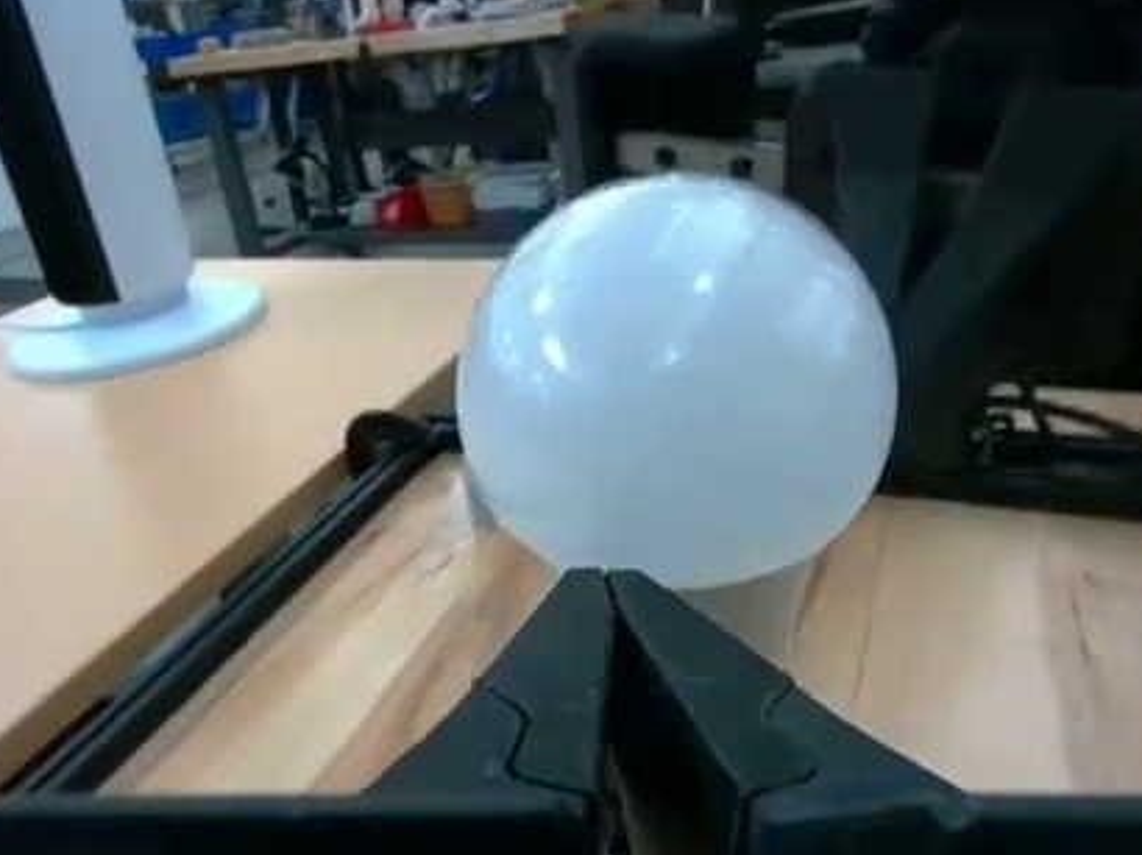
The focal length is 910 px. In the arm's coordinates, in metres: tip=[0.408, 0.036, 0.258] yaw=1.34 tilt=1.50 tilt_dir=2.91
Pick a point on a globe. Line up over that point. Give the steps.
Globe: at (678, 374)
Where the gripper would land: (606, 607)
Gap right in the image ≈ 0.010 m
Gap up in the image ≈ 0.009 m
Image right, in the arm's axes = (cos(yaw), sin(yaw)) = (cos(1.34), sin(1.34)) = (0.229, 0.973)
Image up, in the arm's axes = (-sin(yaw), cos(yaw)) = (-0.973, 0.229)
Move = gap right × image right + gap up × image up = 0.010 × (0.229, 0.973) + 0.009 × (-0.973, 0.229) = (-0.006, 0.012) m
New position = tip + move = (0.408, 0.036) + (-0.006, 0.012) = (0.402, 0.048) m
Distance to move = √((-0.006)² + 0.012²) = 0.013 m
Lined up to begin with (within 0.02 m)? 0.013 < 0.02, so yes
